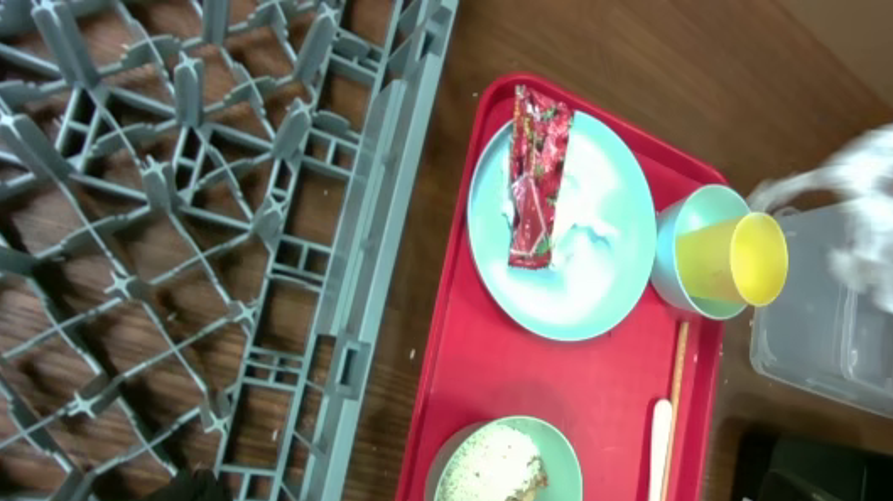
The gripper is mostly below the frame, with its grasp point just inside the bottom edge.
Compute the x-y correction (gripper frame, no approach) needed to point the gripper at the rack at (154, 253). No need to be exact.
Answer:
Left: 0.20 m / down: 0.04 m.
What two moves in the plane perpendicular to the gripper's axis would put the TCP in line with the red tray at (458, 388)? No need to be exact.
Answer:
Left: 0.03 m / down: 0.17 m.
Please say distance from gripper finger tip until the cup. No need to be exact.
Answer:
Around 0.41 m.
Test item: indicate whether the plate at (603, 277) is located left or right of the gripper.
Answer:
Right.
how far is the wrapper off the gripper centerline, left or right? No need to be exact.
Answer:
Right: 0.03 m.
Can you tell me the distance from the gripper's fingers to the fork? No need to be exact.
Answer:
Around 0.45 m.
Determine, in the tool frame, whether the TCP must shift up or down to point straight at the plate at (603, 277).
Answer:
Down.
